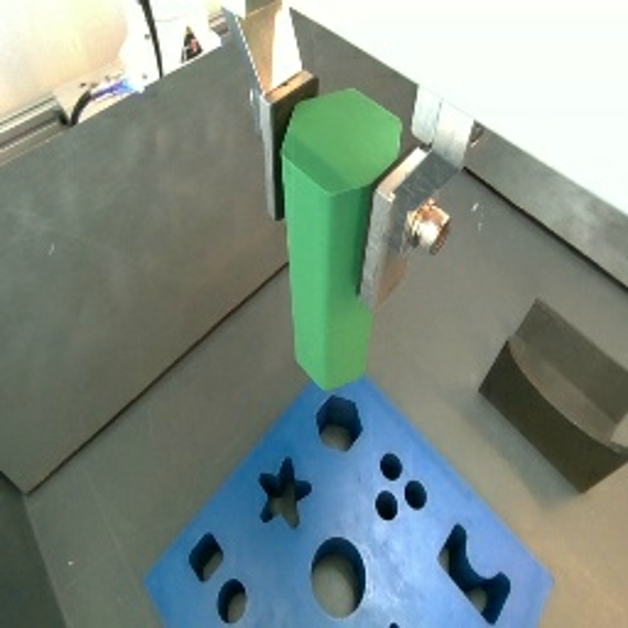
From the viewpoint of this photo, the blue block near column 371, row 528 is 12.4 in away.
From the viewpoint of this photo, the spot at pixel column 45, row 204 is 13.4 in away.
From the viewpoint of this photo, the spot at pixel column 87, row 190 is 14.2 in away.
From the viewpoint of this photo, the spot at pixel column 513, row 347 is 14.7 in away.
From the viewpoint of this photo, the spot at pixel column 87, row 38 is 26.8 in away.
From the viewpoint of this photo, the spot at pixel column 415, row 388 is 16.9 in away.
